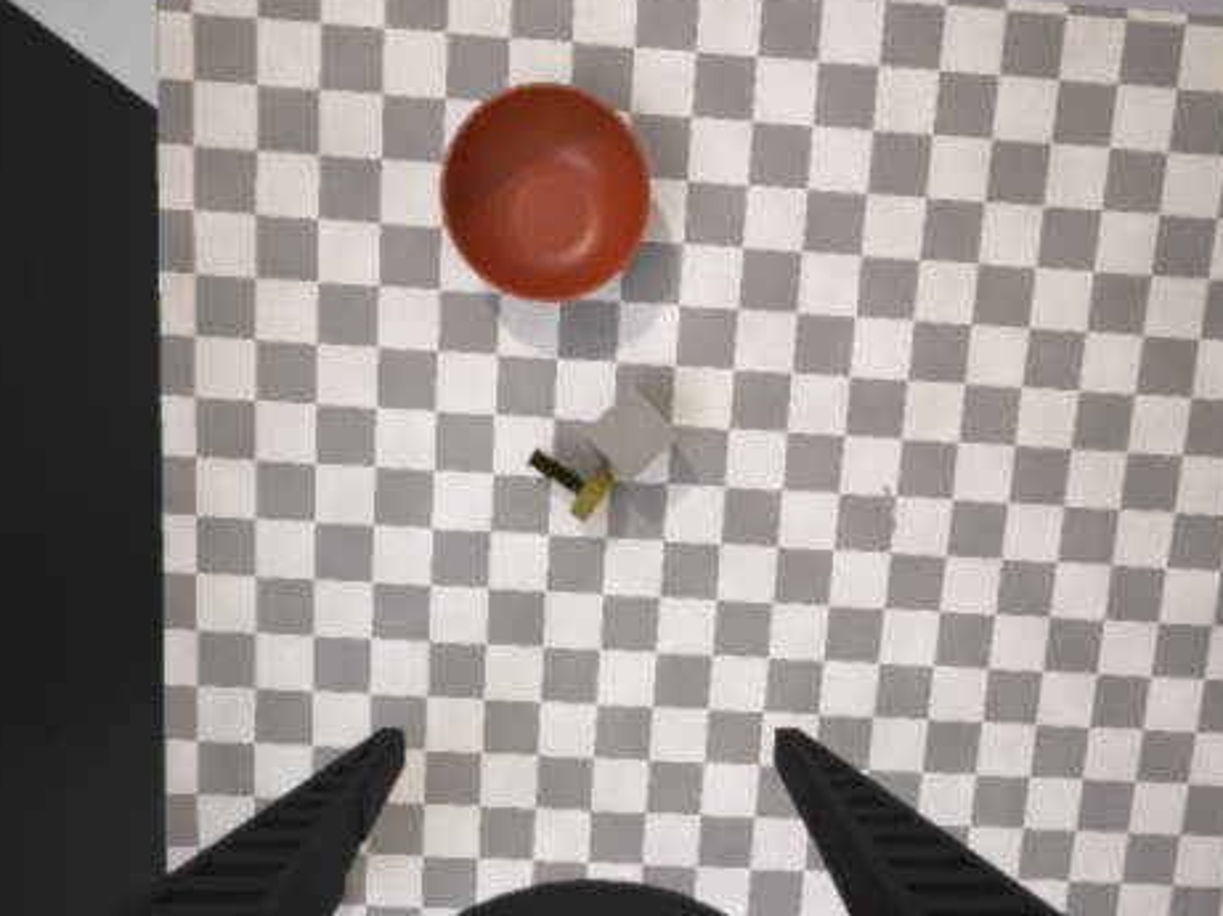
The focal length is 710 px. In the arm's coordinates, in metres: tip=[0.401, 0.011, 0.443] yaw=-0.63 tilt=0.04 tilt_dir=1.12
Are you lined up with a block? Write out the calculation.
Block: pixel (632, 434)
Spot straight below the gripper: (596, 535)
Offset right in the image ~ 0.024 m
Offset up in the image ~ 0.073 m
Image right, in the arm's axes = (cos(yaw), sin(yaw)) = (cos(-0.63), sin(-0.63)) = (0.808, -0.589)
Image up, in the arm's axes = (-sin(yaw), cos(yaw)) = (0.589, 0.808)
Move = offset right * image right + offset up * image up = 0.024 * (0.808, -0.589) + 0.073 * (0.589, 0.808) = (0.062, 0.045) m
Goal = tip + move = (0.401, 0.011) + (0.062, 0.045) = (0.463, 0.056) m
Distance to move = sqrt(0.062**2 + 0.045**2) = 0.077 m
Lined up (within 0.02 m)? 0.077 >= 0.02, so no
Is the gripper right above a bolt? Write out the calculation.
Bolt: pixel (571, 481)
Spot straight below the gripper: (596, 535)
Offset right in the image ~ -0.017 m
Offset up in the image ~ 0.040 m
Image right, in the arm's axes = (cos(yaw), sin(yaw)) = (cos(-0.63), sin(-0.63)) = (0.808, -0.589)
Image up, in the arm's axes = (-sin(yaw), cos(yaw)) = (0.589, 0.808)
Move = offset right * image right + offset up * image up = -0.017 * (0.808, -0.589) + 0.040 * (0.589, 0.808) = (0.010, 0.042) m
Goal = tip + move = (0.401, 0.011) + (0.010, 0.042) = (0.411, 0.053) m
Distance to move = sqrt(0.010**2 + 0.042**2) = 0.043 m
Lined up (within 0.02 m)? 0.043 >= 0.02, so no
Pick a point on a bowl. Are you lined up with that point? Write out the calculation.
Bowl: pixel (545, 192)
Spot straight below the gripper: (596, 535)
Offset right in the image ~ -0.036 m
Offset up in the image ~ 0.233 m
Image right, in the arm's axes = (cos(yaw), sin(yaw)) = (cos(-0.63), sin(-0.63)) = (0.808, -0.589)
Image up, in the arm's axes = (-sin(yaw), cos(yaw)) = (0.589, 0.808)
Move = offset right * image right + offset up * image up = -0.036 * (0.808, -0.589) + 0.233 * (0.589, 0.808) = (0.108, 0.209) m
Goal = tip + move = (0.401, 0.011) + (0.108, 0.209) = (0.509, 0.220) m
Distance to move = sqrt(0.108**2 + 0.209**2) = 0.235 m
Lined up (within 0.02 m)? 0.235 >= 0.02, so no
